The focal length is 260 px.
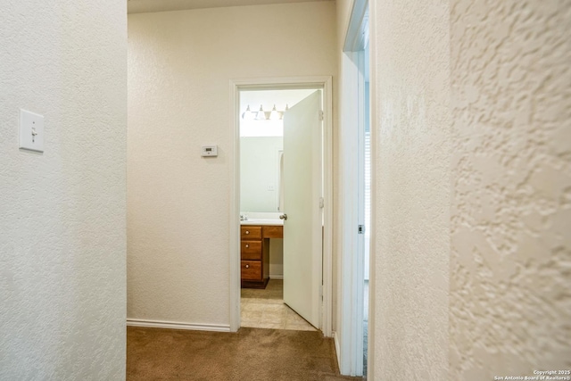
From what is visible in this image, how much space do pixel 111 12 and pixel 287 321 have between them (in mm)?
2430

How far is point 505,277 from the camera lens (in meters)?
0.23

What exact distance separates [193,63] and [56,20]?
1500mm

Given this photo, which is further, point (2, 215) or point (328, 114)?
point (328, 114)

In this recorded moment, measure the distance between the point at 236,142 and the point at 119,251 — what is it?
130 cm

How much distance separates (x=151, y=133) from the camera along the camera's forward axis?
2234mm

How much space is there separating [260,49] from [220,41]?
0.36m

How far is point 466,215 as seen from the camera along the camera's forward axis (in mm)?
296

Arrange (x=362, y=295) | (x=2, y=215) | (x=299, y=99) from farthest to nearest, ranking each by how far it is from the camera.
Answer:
(x=299, y=99) → (x=362, y=295) → (x=2, y=215)

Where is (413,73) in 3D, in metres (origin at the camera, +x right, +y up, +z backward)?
(0.25, 0.23, -0.51)

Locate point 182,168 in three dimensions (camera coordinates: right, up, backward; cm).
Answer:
(-89, 19, -221)

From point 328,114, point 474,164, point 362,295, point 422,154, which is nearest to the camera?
point 474,164

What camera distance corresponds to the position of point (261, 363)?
1735 mm

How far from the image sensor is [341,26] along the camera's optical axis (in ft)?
5.76

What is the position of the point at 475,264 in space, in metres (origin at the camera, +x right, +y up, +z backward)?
(0.21, -0.08, -0.28)

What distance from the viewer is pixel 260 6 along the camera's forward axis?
84.6 inches

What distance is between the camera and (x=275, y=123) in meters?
3.62

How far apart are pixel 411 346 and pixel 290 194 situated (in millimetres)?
2142

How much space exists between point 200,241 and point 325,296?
115 centimetres

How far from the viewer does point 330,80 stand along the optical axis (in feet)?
6.85

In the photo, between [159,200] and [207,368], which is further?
[159,200]

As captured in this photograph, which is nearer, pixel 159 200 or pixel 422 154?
pixel 422 154

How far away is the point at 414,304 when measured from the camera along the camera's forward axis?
0.50 metres
